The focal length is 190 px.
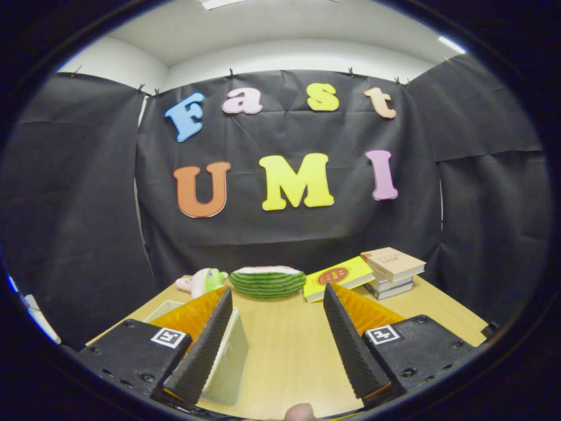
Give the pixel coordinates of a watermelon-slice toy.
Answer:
(268, 281)

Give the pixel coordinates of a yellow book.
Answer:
(338, 276)

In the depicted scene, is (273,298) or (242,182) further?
(242,182)

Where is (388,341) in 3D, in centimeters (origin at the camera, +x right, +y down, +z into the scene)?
(4.6, 6.2, 5.1)

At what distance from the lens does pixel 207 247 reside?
0.627 meters

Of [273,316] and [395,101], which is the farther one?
[395,101]

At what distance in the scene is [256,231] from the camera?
2.060 feet

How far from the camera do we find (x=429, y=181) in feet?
1.967

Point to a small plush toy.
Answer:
(201, 281)

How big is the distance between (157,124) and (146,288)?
787 mm

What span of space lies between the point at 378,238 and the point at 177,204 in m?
0.747

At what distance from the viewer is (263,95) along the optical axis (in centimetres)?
62.5

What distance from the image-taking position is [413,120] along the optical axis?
58.6 cm

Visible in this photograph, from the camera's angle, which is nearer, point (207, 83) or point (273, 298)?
point (273, 298)

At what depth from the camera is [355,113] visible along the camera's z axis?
0.617 metres

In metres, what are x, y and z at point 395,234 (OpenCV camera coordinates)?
(0.431, 0.096, 0.619)

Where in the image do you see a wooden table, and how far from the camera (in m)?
(297,345), 0.236 m

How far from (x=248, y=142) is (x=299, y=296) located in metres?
0.576

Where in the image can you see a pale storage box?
(229,356)

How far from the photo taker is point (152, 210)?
24.23 inches

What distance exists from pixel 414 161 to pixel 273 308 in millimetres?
764

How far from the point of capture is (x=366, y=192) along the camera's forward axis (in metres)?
0.617
